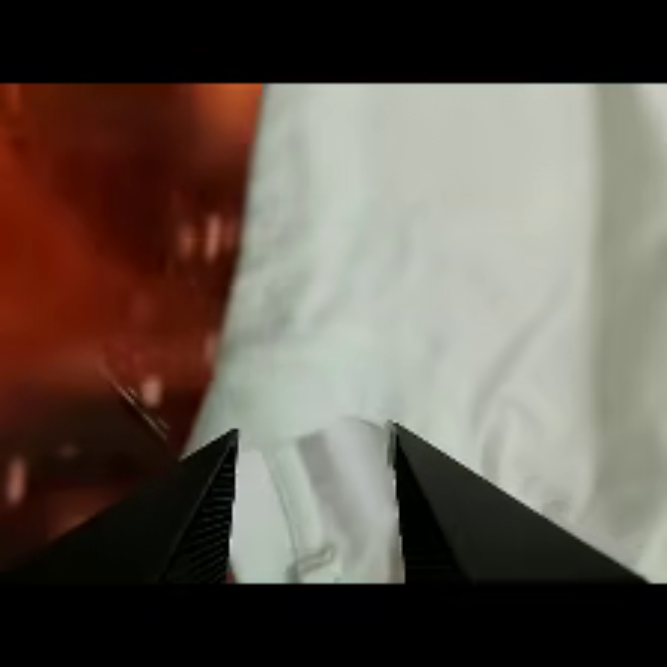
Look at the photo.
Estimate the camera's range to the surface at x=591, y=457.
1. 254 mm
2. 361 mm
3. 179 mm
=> 2
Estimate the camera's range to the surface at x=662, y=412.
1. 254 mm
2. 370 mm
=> 2
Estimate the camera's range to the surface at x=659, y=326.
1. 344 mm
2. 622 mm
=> 1
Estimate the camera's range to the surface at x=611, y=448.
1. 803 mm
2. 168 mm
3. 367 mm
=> 3
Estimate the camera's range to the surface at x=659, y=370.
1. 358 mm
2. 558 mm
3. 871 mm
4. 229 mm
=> 1
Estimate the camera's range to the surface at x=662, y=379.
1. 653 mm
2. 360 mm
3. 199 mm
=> 2
